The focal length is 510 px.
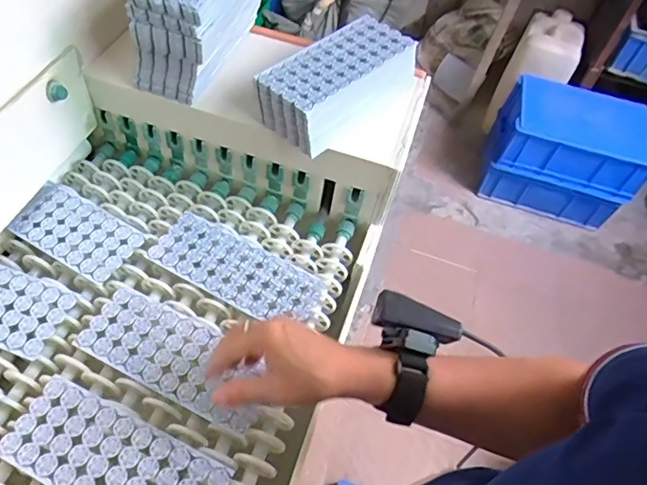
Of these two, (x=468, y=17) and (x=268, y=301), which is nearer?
(x=268, y=301)

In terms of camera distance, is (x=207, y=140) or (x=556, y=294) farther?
(x=556, y=294)

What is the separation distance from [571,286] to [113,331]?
1.623m

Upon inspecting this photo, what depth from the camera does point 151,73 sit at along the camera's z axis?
60.4cm

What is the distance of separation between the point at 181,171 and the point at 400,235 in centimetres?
120.1

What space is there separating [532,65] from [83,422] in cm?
182.2

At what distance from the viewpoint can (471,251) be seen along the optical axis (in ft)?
5.984

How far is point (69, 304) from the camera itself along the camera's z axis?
53.7 centimetres

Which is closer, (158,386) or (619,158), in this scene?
(158,386)

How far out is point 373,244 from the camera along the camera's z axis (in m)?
0.649

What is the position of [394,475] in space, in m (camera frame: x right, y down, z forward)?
(0.179, 0.597, 1.332)

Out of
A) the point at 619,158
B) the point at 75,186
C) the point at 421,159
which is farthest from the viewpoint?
the point at 421,159

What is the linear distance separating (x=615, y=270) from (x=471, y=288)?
1.652ft

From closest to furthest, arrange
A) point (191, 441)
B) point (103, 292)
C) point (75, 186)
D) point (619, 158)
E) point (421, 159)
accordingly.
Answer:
point (191, 441), point (103, 292), point (75, 186), point (619, 158), point (421, 159)

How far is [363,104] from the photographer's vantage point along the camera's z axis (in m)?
0.605

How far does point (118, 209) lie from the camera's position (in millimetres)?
632

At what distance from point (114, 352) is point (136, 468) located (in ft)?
0.385

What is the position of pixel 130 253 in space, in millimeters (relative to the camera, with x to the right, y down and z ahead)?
(-227, 13, 587)

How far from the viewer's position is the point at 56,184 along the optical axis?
2.082 feet

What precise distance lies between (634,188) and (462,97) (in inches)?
32.31

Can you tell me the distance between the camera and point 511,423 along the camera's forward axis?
0.428 metres

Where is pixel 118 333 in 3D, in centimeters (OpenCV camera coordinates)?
(-21.5, 9.5, 52.3)

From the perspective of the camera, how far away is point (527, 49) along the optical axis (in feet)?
6.018
